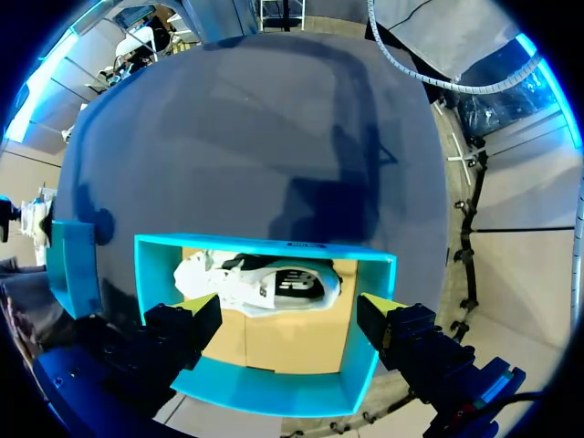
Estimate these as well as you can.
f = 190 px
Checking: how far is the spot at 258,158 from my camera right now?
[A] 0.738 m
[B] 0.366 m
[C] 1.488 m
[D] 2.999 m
[B] 0.366 m
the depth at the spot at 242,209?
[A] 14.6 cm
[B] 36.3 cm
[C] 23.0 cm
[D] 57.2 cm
[B] 36.3 cm
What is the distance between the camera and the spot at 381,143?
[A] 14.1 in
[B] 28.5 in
[A] 14.1 in
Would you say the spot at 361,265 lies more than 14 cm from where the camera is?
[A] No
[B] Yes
[B] Yes
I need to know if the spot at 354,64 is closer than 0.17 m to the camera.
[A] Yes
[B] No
[B] No
